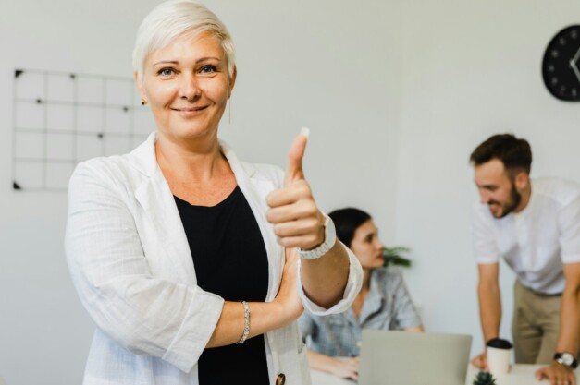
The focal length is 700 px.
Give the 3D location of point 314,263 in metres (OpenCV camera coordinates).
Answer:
(0.04, 0.12, 1.13)

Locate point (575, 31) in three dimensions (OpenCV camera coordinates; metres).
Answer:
(1.59, -0.90, 3.89)

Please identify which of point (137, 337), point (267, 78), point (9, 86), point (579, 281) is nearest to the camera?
point (137, 337)

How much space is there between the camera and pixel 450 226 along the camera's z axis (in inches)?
189

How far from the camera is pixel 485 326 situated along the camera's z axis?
3.40 meters

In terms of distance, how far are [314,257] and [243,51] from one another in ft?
11.9

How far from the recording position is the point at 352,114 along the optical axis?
5.05 metres

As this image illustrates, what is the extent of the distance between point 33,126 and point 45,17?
1.99 feet

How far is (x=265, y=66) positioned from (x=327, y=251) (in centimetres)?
366

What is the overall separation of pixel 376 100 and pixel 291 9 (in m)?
0.94

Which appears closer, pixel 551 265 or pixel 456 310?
pixel 551 265

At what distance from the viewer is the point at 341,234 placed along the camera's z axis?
10.8ft

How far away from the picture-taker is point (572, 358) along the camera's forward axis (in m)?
2.69

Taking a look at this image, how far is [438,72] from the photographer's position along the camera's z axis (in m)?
4.92

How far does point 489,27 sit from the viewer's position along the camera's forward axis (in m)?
4.47

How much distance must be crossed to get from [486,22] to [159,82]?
12.0 feet

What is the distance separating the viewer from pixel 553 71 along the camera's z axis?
402 cm

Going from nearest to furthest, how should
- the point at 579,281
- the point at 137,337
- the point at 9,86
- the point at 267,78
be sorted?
the point at 137,337 → the point at 579,281 → the point at 9,86 → the point at 267,78

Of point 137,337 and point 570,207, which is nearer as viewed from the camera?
point 137,337

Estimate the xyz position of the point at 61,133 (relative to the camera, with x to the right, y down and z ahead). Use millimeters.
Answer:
(-1293, -335, 3949)

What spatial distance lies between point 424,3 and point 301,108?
124 cm

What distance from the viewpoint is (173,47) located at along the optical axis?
1.27m

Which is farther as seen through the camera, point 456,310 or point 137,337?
point 456,310
